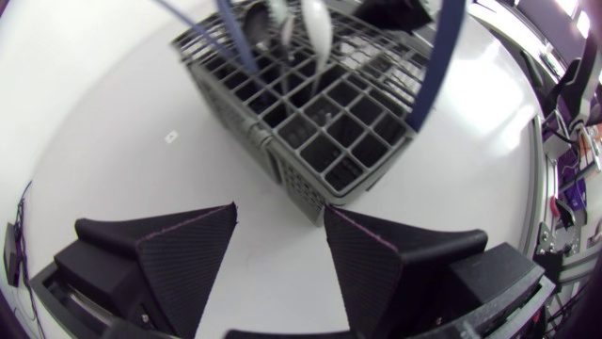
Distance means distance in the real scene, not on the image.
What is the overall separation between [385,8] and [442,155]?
0.637ft

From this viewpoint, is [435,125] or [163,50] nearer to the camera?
[435,125]

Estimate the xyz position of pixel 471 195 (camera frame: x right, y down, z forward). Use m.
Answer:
(0.234, 0.055, 0.201)

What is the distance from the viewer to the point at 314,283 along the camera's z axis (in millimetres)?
176

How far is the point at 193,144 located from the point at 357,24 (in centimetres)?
23.1

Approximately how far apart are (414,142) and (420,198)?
0.073m

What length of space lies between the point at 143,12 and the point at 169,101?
34.7cm

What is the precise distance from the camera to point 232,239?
198mm

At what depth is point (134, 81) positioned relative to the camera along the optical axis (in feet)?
1.085

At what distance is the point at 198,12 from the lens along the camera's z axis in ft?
1.474

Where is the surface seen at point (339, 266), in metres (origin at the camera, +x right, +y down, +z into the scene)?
(0.021, 0.050, 0.083)

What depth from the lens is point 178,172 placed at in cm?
23.4

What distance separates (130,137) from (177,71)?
14.7 centimetres

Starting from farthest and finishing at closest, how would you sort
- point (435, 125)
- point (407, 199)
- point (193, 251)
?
point (435, 125), point (407, 199), point (193, 251)

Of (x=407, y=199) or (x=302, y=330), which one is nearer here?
(x=302, y=330)

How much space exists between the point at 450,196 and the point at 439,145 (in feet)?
0.231

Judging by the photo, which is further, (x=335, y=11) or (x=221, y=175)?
(x=221, y=175)

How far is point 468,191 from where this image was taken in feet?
0.669

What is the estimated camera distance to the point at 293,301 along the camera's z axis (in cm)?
16.8

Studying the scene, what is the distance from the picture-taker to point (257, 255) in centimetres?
19.0

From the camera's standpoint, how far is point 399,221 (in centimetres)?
19.8

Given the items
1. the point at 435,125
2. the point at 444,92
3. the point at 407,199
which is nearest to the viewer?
the point at 407,199

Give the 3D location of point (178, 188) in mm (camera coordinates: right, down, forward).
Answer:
(-135, 42, 225)
